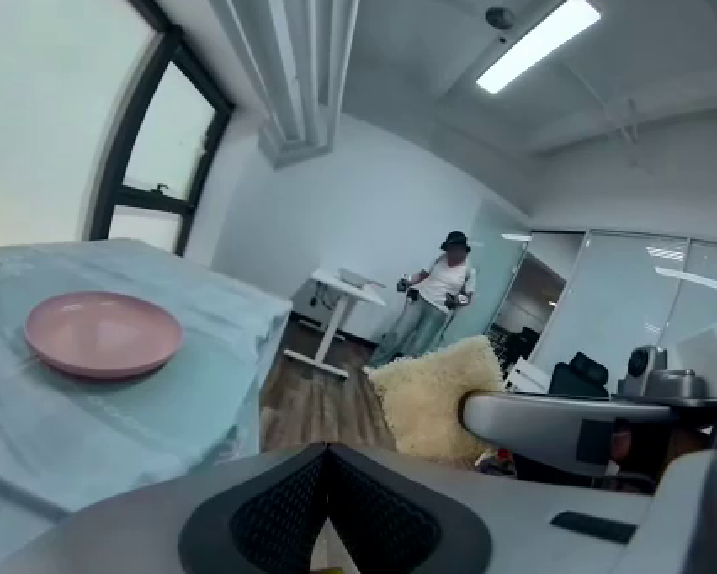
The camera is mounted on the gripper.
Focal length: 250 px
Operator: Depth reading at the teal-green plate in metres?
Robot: I can't spot any teal-green plate.
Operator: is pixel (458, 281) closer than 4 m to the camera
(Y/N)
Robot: Y
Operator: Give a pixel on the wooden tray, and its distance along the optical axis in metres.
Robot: I don't see a wooden tray.
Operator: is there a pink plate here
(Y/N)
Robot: Y
